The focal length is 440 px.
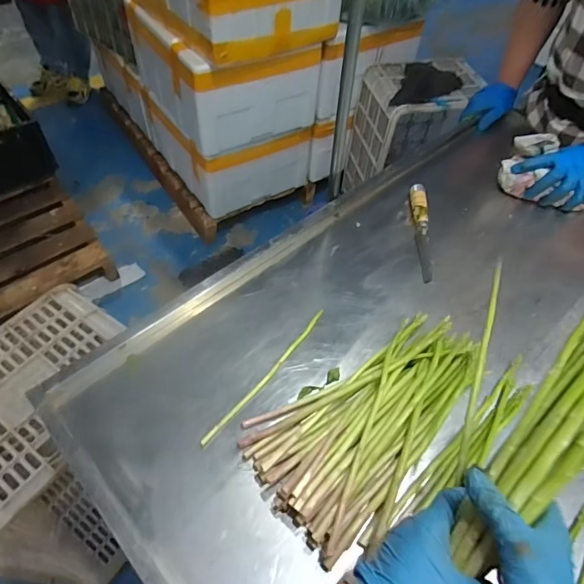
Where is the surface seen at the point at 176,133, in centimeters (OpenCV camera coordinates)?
(-43.3, -59.7, 166.7)

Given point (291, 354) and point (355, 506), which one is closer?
point (355, 506)

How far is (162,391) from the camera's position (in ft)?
1.91

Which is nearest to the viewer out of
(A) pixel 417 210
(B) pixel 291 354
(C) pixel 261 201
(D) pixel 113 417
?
(D) pixel 113 417

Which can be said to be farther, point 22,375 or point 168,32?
point 168,32

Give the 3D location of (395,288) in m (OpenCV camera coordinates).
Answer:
(0.165, -0.006, 0.704)

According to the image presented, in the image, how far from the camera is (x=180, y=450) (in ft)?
1.75

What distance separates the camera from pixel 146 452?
531mm

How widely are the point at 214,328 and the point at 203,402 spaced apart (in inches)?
4.44

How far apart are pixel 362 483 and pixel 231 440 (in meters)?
0.16

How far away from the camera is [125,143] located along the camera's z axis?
210.3cm

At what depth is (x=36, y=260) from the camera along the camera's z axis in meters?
1.54

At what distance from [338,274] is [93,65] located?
2255mm

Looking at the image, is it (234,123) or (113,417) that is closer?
(113,417)

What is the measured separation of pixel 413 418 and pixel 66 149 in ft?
6.84

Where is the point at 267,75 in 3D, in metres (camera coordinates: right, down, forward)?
(-0.075, -0.650, 1.336)

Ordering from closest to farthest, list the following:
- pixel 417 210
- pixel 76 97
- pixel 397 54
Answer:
pixel 417 210
pixel 397 54
pixel 76 97

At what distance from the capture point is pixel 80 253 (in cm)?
156.1

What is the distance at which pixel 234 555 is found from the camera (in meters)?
0.47

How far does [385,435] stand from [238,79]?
1.14m

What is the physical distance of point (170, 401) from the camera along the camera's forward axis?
575 mm

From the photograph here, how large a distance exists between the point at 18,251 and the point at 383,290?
1.42 metres

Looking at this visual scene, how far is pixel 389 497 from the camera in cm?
47.6
